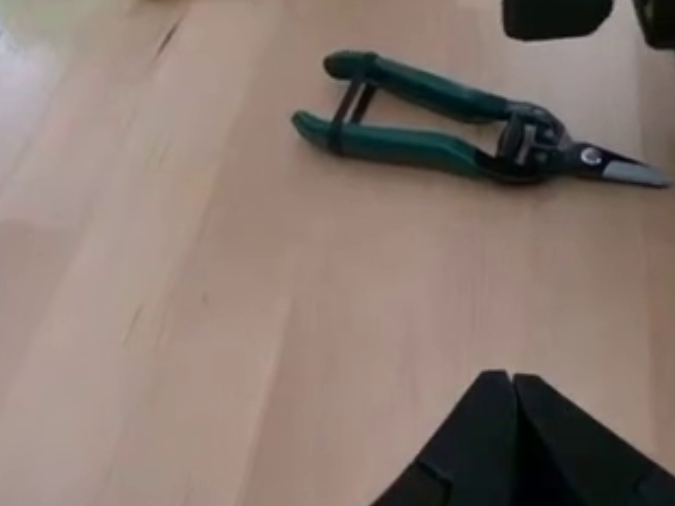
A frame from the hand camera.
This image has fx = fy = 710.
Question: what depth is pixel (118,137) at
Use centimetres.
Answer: 34 centimetres

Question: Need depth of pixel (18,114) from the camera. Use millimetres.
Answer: 361 millimetres

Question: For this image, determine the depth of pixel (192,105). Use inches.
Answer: 14 inches

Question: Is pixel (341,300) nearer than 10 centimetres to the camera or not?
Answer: no

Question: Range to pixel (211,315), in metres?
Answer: 0.28 metres

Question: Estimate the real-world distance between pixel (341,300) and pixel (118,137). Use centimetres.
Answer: 14 centimetres

